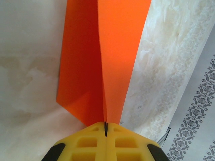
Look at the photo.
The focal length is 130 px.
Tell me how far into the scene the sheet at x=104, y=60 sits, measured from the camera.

10.8 centimeters

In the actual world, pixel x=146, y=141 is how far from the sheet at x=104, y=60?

6.7 centimeters

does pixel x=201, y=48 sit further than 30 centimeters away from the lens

yes

